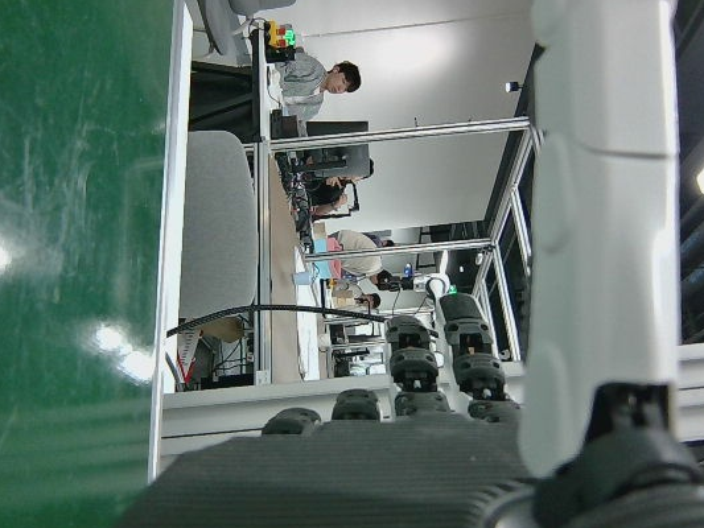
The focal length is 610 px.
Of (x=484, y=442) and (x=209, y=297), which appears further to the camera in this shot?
(x=209, y=297)

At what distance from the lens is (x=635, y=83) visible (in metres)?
0.08

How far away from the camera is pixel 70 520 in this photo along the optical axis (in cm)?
20.0

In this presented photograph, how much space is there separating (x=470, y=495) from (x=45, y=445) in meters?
0.15

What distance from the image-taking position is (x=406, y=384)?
22.2 cm

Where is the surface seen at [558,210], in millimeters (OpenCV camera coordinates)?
(27, -7, 80)

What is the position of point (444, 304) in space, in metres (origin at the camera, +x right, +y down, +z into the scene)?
(0.038, 0.017, 0.253)

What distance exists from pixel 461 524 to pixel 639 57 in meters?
0.06

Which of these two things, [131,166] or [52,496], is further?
[131,166]

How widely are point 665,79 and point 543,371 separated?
0.04 meters

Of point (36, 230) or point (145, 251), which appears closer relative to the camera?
point (36, 230)

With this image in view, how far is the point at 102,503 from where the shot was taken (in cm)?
22.4

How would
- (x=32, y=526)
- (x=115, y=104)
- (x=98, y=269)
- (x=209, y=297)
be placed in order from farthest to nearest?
(x=209, y=297) → (x=115, y=104) → (x=98, y=269) → (x=32, y=526)

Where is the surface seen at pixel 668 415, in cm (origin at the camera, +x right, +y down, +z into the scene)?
(3.8, 1.8, 7.4)

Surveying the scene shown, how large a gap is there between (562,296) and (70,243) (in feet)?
0.62

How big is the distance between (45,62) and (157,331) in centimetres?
14.0

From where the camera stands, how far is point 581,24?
0.259 ft

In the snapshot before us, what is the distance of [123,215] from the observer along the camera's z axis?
27.0 cm

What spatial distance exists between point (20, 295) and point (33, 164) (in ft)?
0.14

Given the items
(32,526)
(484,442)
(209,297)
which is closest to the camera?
(484,442)

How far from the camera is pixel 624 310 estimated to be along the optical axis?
0.07 metres

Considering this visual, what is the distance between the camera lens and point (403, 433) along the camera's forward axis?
0.10 metres

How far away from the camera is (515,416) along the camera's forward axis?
196 millimetres
